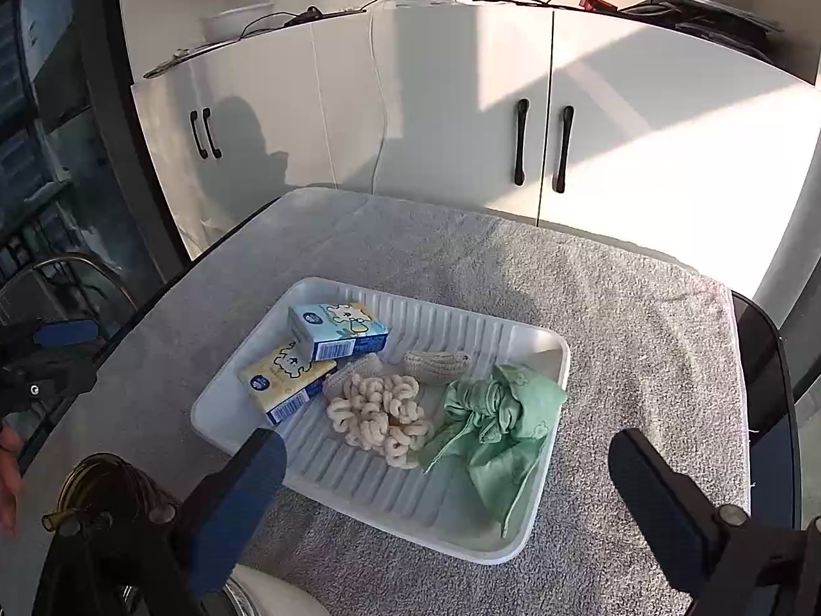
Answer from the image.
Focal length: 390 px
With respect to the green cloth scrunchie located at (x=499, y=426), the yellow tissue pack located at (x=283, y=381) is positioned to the left in the frame.
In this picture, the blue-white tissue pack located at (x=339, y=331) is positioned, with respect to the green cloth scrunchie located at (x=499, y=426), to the left.
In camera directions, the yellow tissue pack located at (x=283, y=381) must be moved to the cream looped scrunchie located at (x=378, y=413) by 84 millimeters right, 15 millimeters down and 30 millimeters back.
